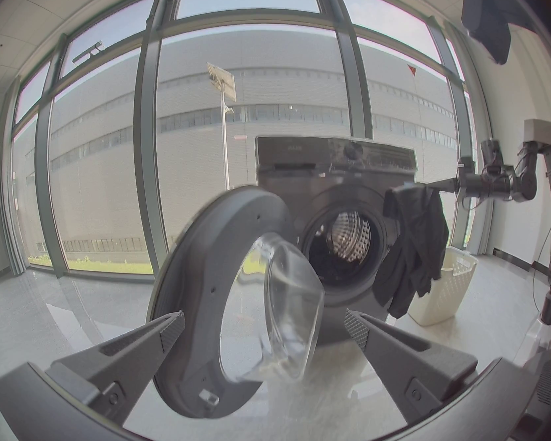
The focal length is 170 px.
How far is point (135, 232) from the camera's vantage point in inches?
43.10

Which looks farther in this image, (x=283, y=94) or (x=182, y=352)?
(x=283, y=94)

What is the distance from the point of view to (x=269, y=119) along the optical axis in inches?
41.51

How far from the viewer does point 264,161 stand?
1.522 feet

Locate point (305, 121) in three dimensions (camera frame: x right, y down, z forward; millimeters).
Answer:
(211, -680, 1081)

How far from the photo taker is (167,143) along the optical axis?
1006 mm

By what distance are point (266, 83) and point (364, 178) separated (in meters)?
1.006

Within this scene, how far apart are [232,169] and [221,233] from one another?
994 millimetres

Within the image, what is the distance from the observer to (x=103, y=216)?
3.385ft

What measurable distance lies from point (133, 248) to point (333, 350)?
156.8cm

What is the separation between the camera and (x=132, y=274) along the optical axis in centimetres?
114.2

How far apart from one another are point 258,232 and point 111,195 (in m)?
1.476

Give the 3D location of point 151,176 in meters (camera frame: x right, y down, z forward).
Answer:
(-0.830, -0.308, 0.971)

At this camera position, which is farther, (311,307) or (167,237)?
(167,237)

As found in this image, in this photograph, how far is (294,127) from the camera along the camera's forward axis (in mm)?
1082

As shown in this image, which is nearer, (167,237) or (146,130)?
(146,130)

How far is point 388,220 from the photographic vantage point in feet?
1.854

